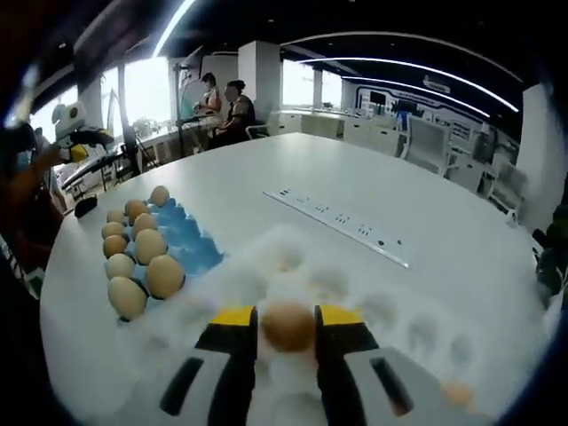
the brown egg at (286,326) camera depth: 4.3 in
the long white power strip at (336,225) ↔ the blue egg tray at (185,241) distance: 8.3 in
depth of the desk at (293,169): 18.4 in
